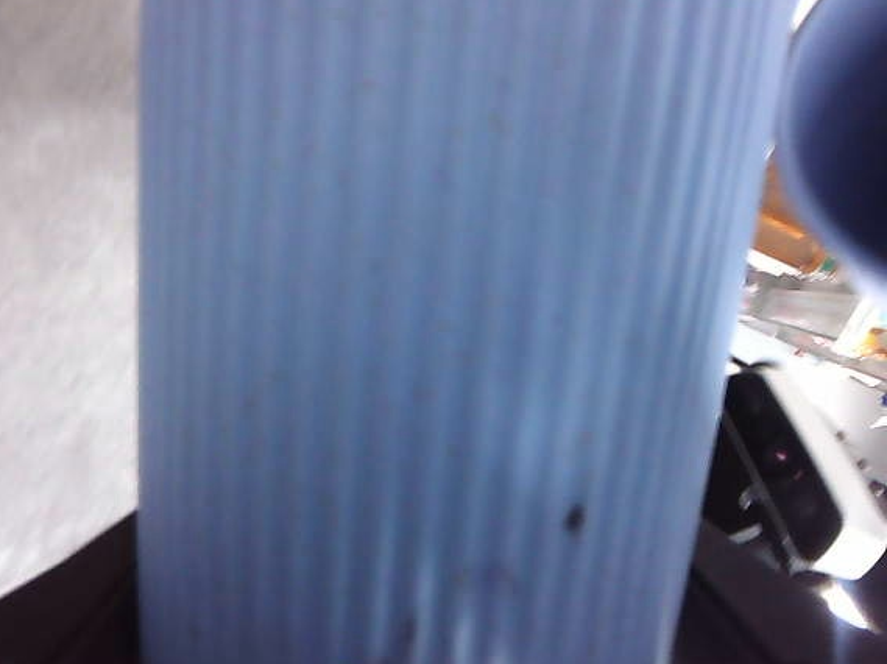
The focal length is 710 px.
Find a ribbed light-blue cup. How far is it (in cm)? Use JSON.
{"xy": [452, 166], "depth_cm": 5.4}
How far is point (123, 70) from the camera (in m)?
0.210
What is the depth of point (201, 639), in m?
0.069
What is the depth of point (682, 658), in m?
0.073
